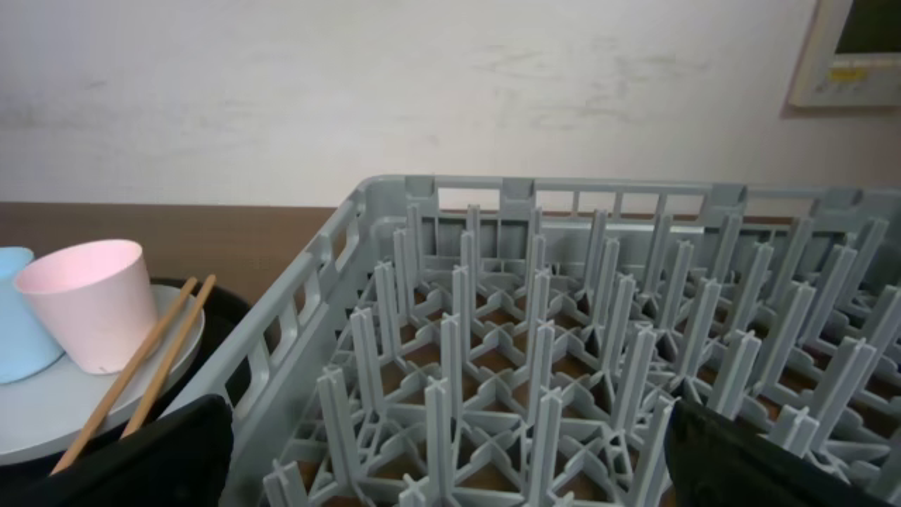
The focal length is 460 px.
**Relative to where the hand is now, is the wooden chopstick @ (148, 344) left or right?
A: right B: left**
B

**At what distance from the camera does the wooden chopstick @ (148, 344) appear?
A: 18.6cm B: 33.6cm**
B

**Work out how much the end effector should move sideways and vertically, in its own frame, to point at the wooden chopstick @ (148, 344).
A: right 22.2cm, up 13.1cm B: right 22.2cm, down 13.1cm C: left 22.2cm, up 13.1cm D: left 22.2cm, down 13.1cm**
D

